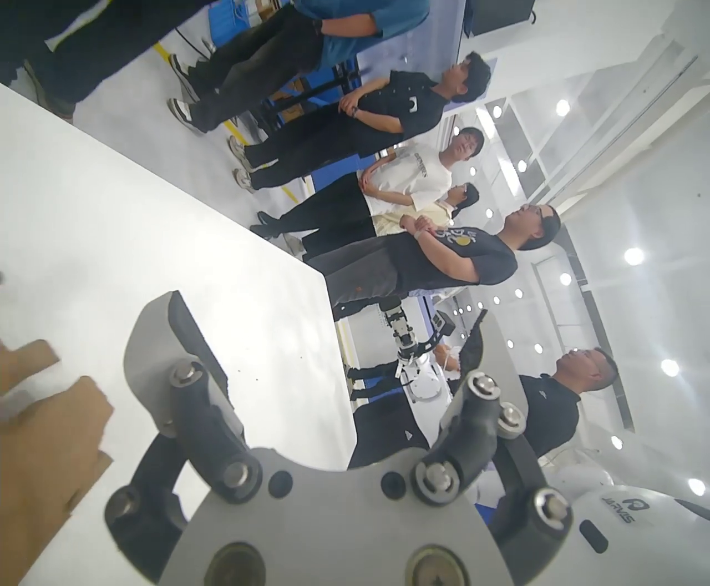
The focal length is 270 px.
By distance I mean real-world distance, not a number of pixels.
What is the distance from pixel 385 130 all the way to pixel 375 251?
86.1cm

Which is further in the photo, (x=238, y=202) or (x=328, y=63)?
(x=238, y=202)

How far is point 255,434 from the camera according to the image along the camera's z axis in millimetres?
372

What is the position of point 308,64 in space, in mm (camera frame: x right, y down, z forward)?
(-153, -1160, 1268)

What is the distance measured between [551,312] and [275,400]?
5562 mm

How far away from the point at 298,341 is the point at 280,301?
0.104 meters

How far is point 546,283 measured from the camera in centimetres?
448.2

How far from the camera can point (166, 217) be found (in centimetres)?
30.5

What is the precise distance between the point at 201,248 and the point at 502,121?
225.63 inches

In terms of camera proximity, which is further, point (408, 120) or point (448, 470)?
point (408, 120)

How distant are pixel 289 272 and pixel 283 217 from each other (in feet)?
4.602

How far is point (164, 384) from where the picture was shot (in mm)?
79

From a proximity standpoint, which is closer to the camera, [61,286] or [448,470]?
[448,470]

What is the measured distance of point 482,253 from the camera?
118.3cm

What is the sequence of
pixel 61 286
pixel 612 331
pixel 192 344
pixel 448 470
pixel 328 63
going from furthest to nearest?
pixel 612 331
pixel 328 63
pixel 61 286
pixel 192 344
pixel 448 470

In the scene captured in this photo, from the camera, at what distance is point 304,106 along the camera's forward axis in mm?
2838

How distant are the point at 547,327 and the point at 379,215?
4.621m

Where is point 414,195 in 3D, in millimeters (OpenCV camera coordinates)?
(475, -654, 1679)

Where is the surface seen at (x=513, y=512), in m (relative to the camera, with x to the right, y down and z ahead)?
(0.044, 0.055, 0.063)

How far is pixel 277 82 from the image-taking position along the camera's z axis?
1324 mm

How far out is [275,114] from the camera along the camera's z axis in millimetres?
2430

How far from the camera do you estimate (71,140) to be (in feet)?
0.681

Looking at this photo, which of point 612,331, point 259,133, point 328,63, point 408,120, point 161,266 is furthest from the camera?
point 612,331
